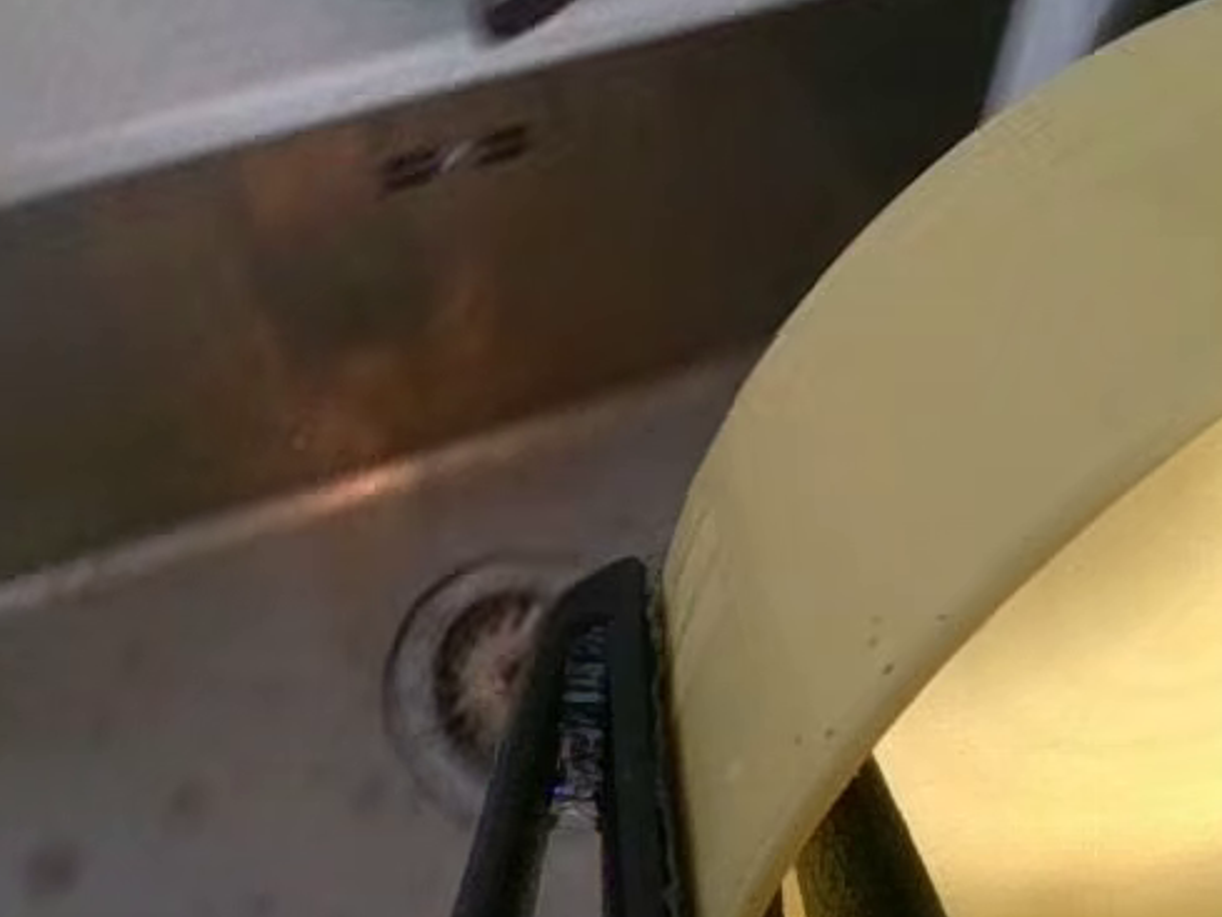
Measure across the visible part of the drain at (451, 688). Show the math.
True span ≈ 9.4 cm
Opposite edges: (415, 778), (503, 560)
Apparent span = sqrt((503 - 415)^2 + (778 - 560)^2) = 235 px
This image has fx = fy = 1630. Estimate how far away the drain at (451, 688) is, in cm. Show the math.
Distance = focal length * true span / apparent span = 1630 * 9.4 / 235 = 65.2 cm
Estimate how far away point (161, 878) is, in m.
0.60
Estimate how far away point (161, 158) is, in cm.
46.0
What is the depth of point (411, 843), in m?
0.62
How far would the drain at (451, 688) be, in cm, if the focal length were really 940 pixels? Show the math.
Distance = focal length * true span / apparent span = 940 * 9.4 / 235 = 37.6 cm
